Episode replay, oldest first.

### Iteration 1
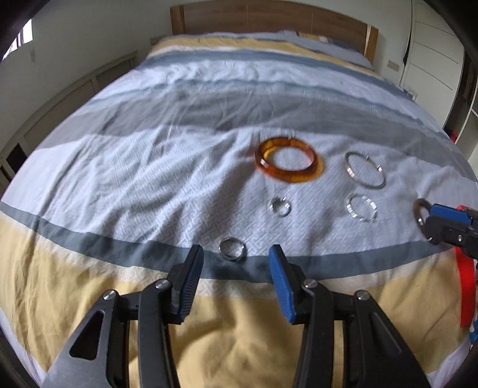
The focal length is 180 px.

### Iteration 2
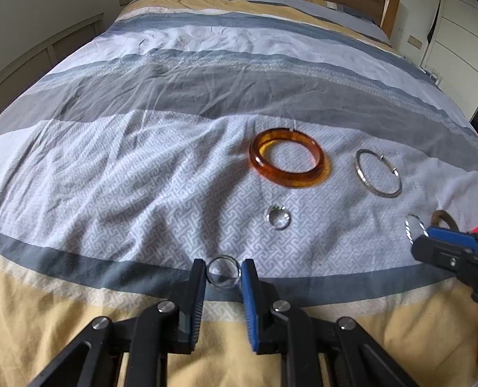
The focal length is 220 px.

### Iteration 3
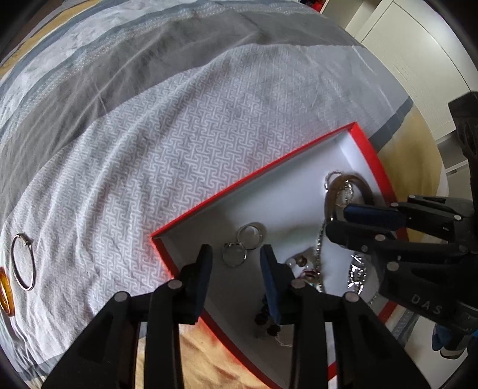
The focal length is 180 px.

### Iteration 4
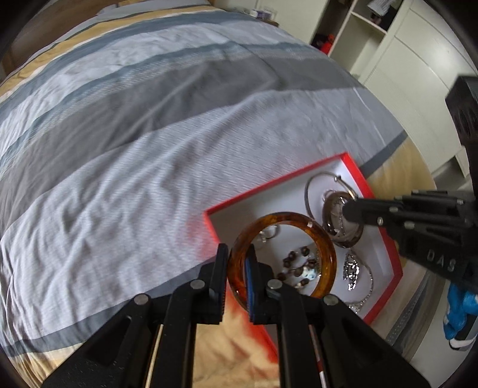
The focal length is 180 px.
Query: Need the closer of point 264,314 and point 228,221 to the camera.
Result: point 264,314
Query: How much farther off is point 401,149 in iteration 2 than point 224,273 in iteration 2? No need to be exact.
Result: 11 cm
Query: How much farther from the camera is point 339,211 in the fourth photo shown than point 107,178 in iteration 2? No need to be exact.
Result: 4 cm
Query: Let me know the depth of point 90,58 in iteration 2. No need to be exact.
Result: 41 cm
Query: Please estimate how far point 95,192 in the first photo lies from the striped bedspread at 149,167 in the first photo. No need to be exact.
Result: 8 cm
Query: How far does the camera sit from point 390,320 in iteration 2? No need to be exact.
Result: 13 cm
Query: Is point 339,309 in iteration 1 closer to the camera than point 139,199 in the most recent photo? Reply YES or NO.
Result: YES
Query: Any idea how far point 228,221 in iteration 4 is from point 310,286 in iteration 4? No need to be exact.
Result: 12 cm
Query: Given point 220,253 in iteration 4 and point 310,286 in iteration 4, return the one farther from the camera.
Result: point 310,286 in iteration 4
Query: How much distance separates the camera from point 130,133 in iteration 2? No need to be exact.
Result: 21 cm
